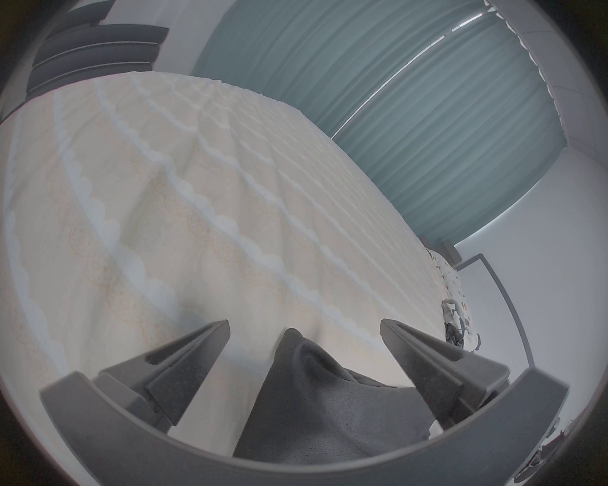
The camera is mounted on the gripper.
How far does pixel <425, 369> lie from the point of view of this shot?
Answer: 1.8 in
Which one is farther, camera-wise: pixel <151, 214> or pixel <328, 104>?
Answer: pixel <328, 104>
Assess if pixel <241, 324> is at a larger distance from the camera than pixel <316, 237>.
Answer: no
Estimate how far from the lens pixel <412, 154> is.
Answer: 43.6 in
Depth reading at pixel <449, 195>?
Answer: 46.8 in
